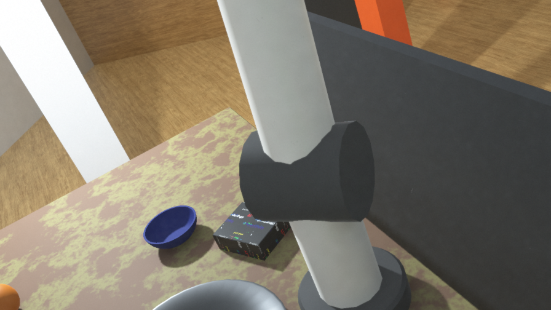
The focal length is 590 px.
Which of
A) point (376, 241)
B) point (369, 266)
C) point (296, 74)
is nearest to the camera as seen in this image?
point (296, 74)

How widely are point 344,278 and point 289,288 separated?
0.147m

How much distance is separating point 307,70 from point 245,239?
0.363 m

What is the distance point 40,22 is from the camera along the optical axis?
6.838 ft

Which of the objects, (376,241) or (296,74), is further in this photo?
(376,241)

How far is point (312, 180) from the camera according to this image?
550 mm

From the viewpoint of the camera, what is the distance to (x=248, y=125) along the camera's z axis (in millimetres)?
1176

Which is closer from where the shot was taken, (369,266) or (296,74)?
(296,74)

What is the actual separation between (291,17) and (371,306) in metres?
0.332

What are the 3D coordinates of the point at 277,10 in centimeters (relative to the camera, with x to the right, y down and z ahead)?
(0.1, -12.4, 50.4)

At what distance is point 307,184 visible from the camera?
553 millimetres

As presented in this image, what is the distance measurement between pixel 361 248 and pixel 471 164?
0.733ft

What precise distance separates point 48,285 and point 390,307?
1.917 ft

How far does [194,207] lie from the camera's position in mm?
997

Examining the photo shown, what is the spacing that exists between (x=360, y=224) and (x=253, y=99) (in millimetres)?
182

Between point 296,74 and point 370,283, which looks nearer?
point 296,74

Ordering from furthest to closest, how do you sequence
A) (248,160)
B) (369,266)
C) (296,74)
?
1. (369,266)
2. (248,160)
3. (296,74)

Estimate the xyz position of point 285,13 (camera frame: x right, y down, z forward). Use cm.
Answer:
(0.8, -12.2, 50.7)

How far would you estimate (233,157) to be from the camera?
1.093 metres

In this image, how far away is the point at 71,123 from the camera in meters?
2.259

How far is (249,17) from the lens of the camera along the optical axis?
1.655 ft

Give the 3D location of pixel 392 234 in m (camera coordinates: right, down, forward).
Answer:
(0.230, 0.155, 1.152)

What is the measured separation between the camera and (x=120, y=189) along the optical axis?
1.134m
